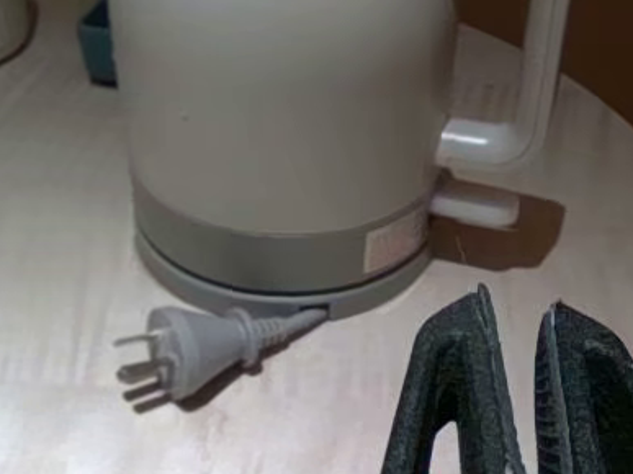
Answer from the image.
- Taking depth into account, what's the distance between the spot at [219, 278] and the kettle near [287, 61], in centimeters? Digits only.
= 10.8
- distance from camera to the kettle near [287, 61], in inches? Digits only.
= 15.0
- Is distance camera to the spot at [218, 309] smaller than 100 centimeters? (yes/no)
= Yes.
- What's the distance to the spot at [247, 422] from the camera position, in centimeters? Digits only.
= 41.3
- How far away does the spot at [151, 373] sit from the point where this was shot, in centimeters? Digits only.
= 41.6
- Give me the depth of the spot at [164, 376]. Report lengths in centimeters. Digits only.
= 41.6
